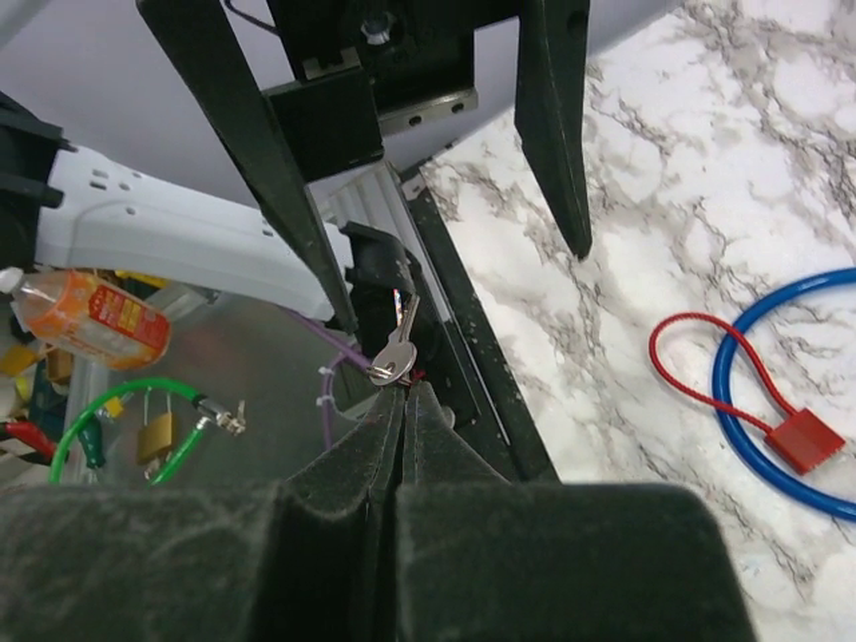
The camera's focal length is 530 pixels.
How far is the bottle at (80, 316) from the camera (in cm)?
65.4
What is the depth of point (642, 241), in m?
0.473
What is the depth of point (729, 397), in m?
0.376
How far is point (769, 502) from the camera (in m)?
0.344
